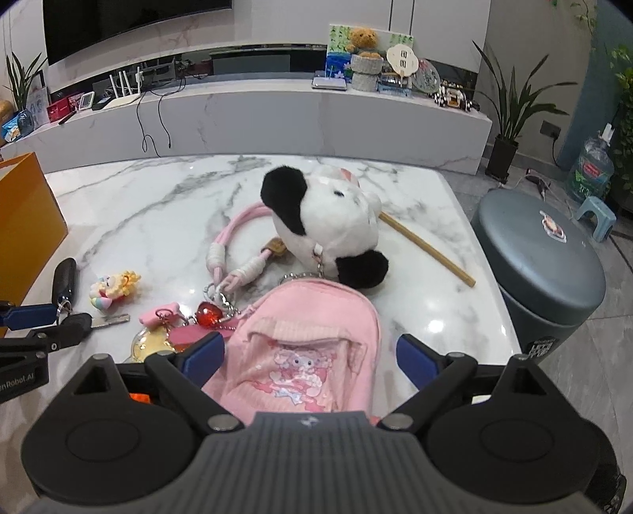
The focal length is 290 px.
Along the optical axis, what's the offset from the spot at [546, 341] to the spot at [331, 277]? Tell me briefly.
My estimate is -7.3 cm.
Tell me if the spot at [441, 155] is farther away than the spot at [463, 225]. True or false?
True
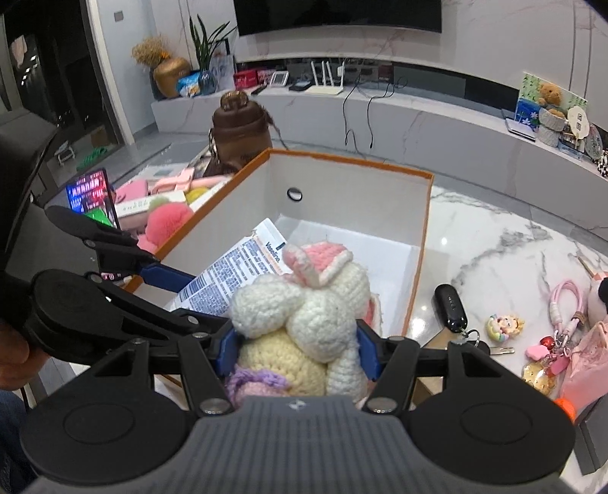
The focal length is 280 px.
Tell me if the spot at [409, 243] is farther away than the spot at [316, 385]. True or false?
True
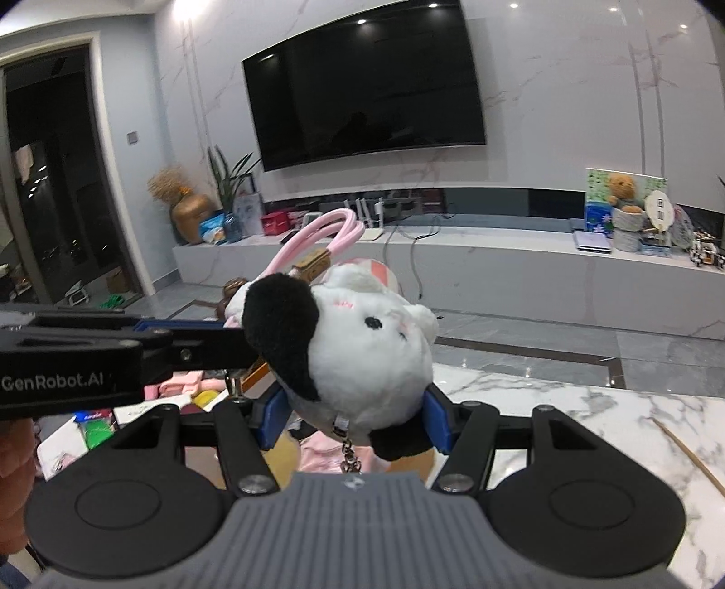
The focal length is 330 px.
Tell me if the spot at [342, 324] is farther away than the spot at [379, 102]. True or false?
False
